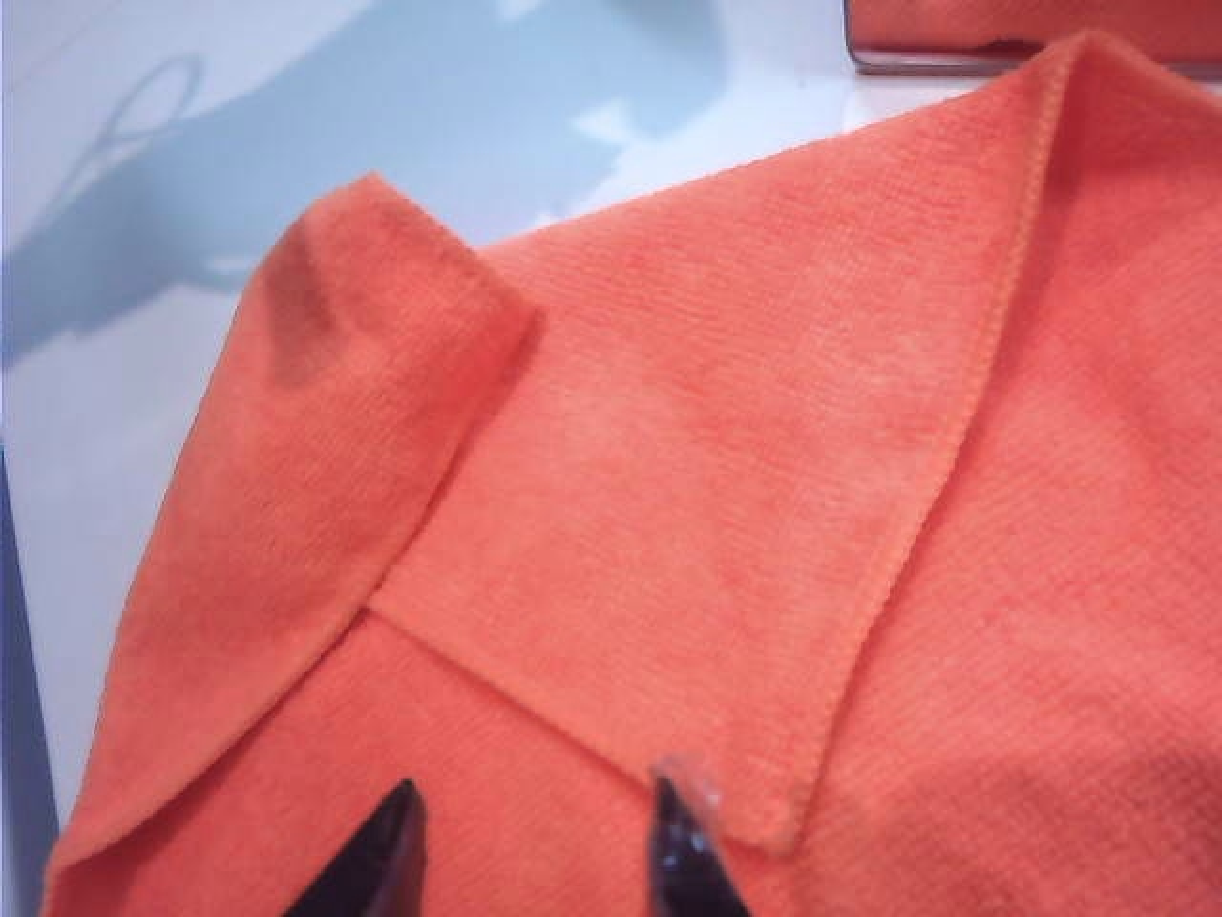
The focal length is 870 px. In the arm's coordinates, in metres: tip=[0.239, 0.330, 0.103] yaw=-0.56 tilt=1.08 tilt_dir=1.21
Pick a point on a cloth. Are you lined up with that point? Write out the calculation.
Cloth: at (726, 480)
Where the gripper would land if lowered straight down: (696, 843)
Gap right in the picture: about 0.010 m
Gap up in the picture: about 0.064 m
Picture right, in the arm's axes = (cos(yaw), sin(yaw)) = (cos(-0.56), sin(-0.56)) = (0.847, -0.531)
Picture up, in the arm's axes = (-sin(yaw), cos(yaw)) = (0.531, 0.847)
Move = gap right * picture right + gap up * picture up = 0.010 * (0.847, -0.531) + 0.064 * (0.531, 0.847) = (0.042, 0.049) m
Goal = tip + move = (0.239, 0.330) + (0.042, 0.049) = (0.281, 0.379) m
Distance to move = sqrt(0.042^2 + 0.049^2) = 0.065 m
Lined up (within 0.02 m)? 0.065 >= 0.02, so no
